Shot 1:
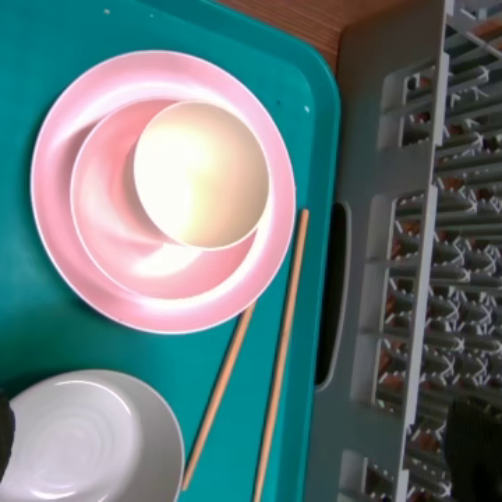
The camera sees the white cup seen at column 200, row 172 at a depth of 23 centimetres.
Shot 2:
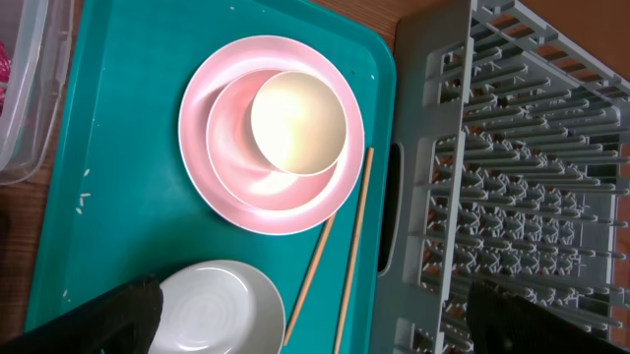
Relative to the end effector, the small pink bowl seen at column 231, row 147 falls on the left.
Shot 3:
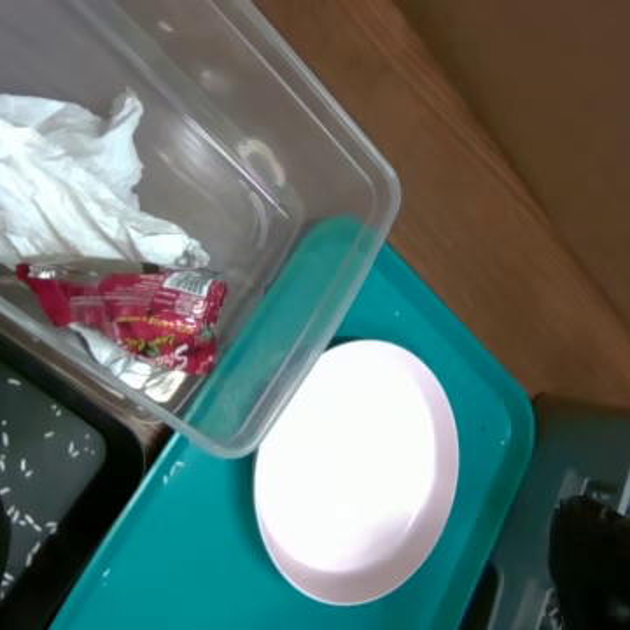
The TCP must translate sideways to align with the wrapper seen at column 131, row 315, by 8 centimetres left.
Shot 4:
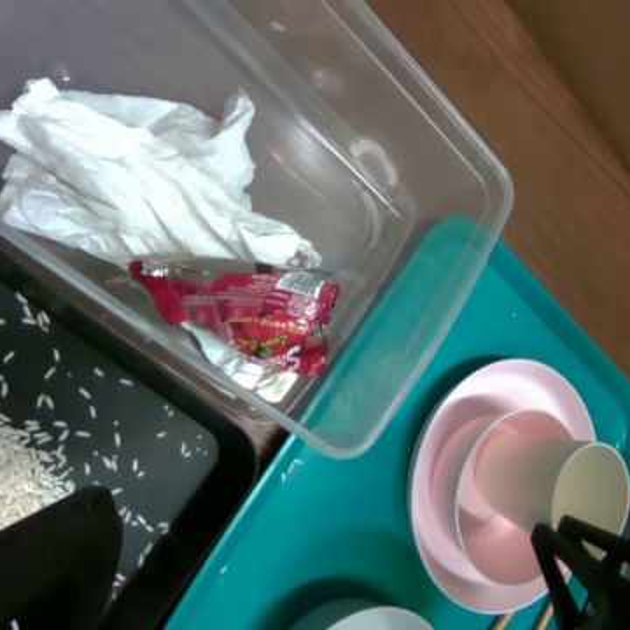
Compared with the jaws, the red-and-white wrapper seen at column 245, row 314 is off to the left.
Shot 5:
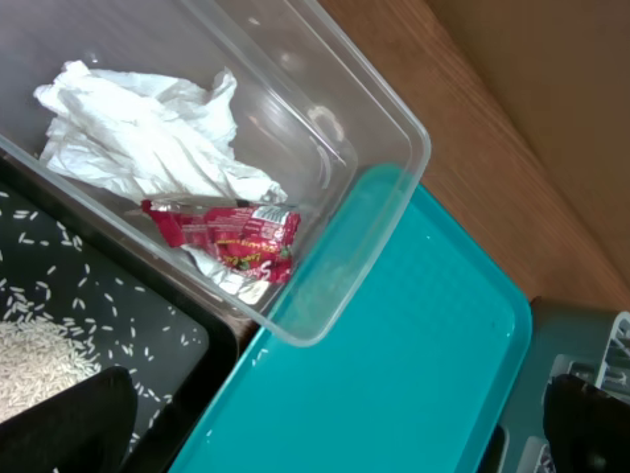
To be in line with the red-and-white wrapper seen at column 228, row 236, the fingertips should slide 8 centimetres left.
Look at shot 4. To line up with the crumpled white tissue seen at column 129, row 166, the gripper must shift left.
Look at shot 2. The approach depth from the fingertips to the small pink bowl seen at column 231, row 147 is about 19 centimetres.
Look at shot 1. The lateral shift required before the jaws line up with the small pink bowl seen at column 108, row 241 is 8 centimetres left.
